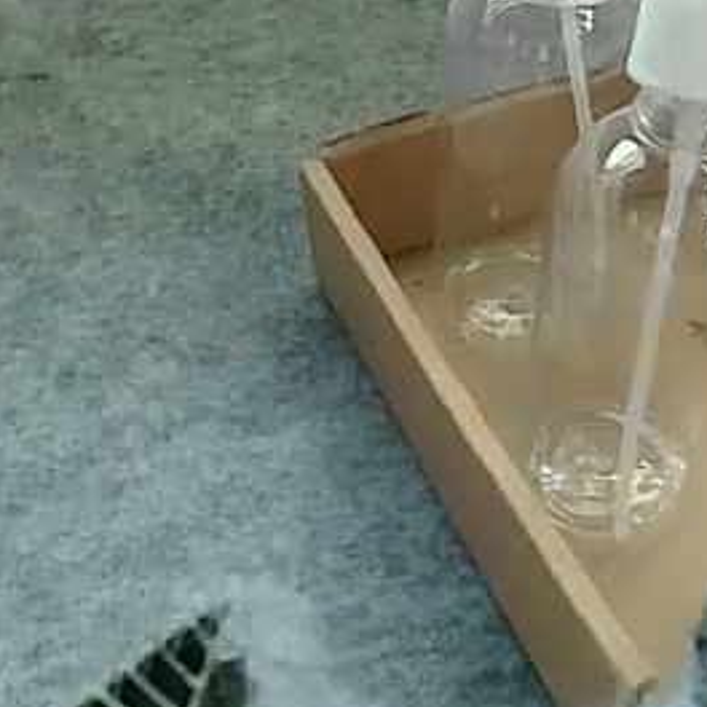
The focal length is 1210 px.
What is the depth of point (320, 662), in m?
0.252
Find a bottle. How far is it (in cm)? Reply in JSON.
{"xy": [544, 12], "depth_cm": 23.5}
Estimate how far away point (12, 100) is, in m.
0.374
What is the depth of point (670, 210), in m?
0.205
